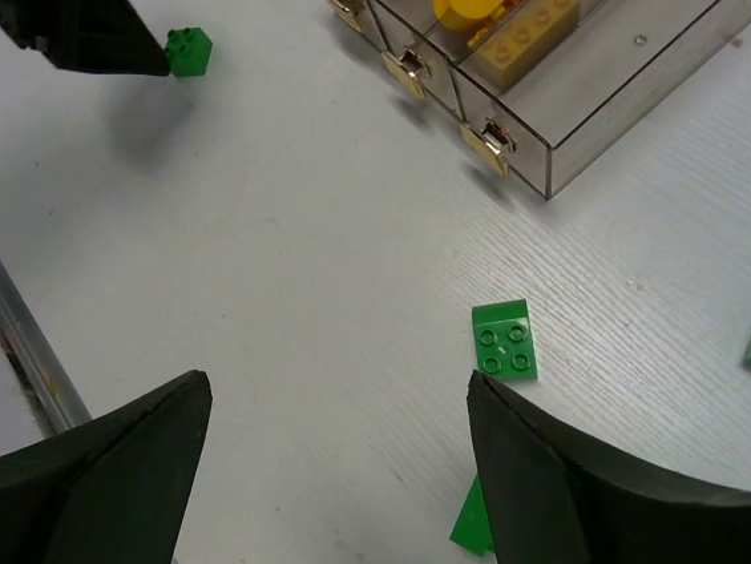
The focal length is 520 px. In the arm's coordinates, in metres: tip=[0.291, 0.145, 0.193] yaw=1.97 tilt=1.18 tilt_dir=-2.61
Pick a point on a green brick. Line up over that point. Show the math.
Green brick: pixel (471, 532)
Going straight down, the gripper lands at: (441, 432)
Offset right in the picture ≈ 0.019 m
Offset up in the picture ≈ -0.053 m
Picture right, in the arm's axes = (cos(yaw), sin(yaw)) = (cos(1.97), sin(1.97)) = (-0.389, 0.921)
Picture up, in the arm's axes = (-sin(yaw), cos(yaw)) = (-0.921, -0.389)
Move = offset right × picture right + offset up × picture up = 0.019 × (-0.389, 0.921) + (-0.053) × (-0.921, -0.389) = (0.041, 0.038) m
New position = tip + move = (0.291, 0.145) + (0.041, 0.038) = (0.332, 0.183) m
Length of the move = √(0.041² + 0.038²) = 0.056 m
Lined up already (within 0.02 m)? 0.056 ≥ 0.02, so no
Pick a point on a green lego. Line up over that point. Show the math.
Green lego: pixel (188, 49)
Going straight down, the gripper lands at: (441, 432)
Offset right in the picture ≈ -0.192 m
Offset up in the picture ≈ 0.310 m
Picture right, in the arm's axes = (cos(yaw), sin(yaw)) = (cos(1.97), sin(1.97)) = (-0.389, 0.921)
Picture up, in the arm's axes = (-sin(yaw), cos(yaw)) = (-0.921, -0.389)
Move = offset right × picture right + offset up × picture up = -0.192 × (-0.389, 0.921) + 0.310 × (-0.921, -0.389) = (-0.211, -0.297) m
New position = tip + move = (0.291, 0.145) + (-0.211, -0.297) = (0.080, -0.152) m
Length of the move = √((-0.211)² + (-0.297)²) = 0.364 m
Lined up already (within 0.02 m)? 0.364 ≥ 0.02, so no
